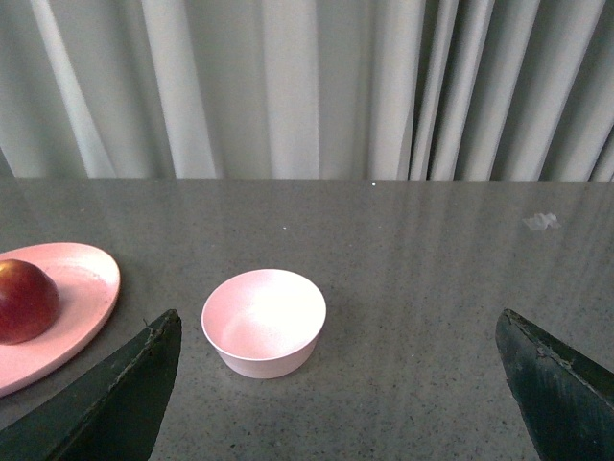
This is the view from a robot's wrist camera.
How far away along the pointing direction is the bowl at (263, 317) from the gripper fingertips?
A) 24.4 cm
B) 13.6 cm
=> A) 24.4 cm
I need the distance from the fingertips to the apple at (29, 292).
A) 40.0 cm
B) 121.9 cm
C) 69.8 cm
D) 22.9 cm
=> A) 40.0 cm
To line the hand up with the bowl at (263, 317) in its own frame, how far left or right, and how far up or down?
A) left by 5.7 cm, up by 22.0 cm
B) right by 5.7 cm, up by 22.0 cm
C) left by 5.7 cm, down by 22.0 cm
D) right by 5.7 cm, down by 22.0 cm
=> C) left by 5.7 cm, down by 22.0 cm
